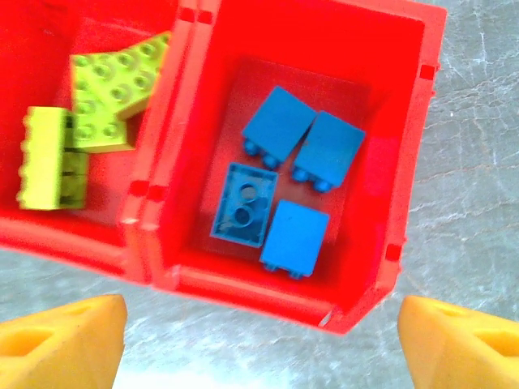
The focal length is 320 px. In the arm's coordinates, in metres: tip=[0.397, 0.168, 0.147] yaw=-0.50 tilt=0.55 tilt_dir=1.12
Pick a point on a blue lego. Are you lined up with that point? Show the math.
Blue lego: pixel (298, 228)
Where the gripper would land: (268, 266)
Error right in the picture ≈ 0.018 m
Error up in the picture ≈ 0.022 m
Picture right, in the arm's axes = (cos(yaw), sin(yaw)) = (cos(-0.50), sin(-0.50)) = (0.878, -0.479)
Picture up, in the arm's axes = (-sin(yaw), cos(yaw)) = (0.479, 0.878)
Move = error right × picture right + error up × picture up = 0.018 × (0.878, -0.479) + 0.022 × (0.479, 0.878) = (0.026, 0.011) m
New position = tip + move = (0.397, 0.168) + (0.026, 0.011) = (0.423, 0.179) m
Distance to move = √(0.026² + 0.011²) = 0.028 m
Lined up (within 0.02 m)? 0.028 ≥ 0.02, so no
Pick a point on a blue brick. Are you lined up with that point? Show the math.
Blue brick: pixel (249, 188)
Where the gripper would land: (268, 266)
Error right in the picture ≈ -0.012 m
Error up in the picture ≈ 0.048 m
Picture right, in the arm's axes = (cos(yaw), sin(yaw)) = (cos(-0.50), sin(-0.50)) = (0.878, -0.479)
Picture up, in the arm's axes = (-sin(yaw), cos(yaw)) = (0.479, 0.878)
Move = error right × picture right + error up × picture up = -0.012 × (0.878, -0.479) + 0.048 × (0.479, 0.878) = (0.012, 0.048) m
New position = tip + move = (0.397, 0.168) + (0.012, 0.048) = (0.409, 0.216) m
Distance to move = √(0.012² + 0.048²) = 0.049 m
Lined up (within 0.02 m)? 0.049 ≥ 0.02, so no
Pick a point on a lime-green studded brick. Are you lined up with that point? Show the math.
Lime-green studded brick: pixel (53, 170)
Where the gripper would land: (268, 266)
Error right in the picture ≈ -0.132 m
Error up in the picture ≈ 0.058 m
Picture right, in the arm's axes = (cos(yaw), sin(yaw)) = (cos(-0.50), sin(-0.50)) = (0.878, -0.479)
Picture up, in the arm's axes = (-sin(yaw), cos(yaw)) = (0.479, 0.878)
Move = error right × picture right + error up × picture up = -0.132 × (0.878, -0.479) + 0.058 × (0.479, 0.878) = (-0.088, 0.114) m
New position = tip + move = (0.397, 0.168) + (-0.088, 0.114) = (0.309, 0.282) m
Distance to move = √((-0.088)² + 0.114²) = 0.144 m
Lined up (within 0.02 m)? 0.144 ≥ 0.02, so no
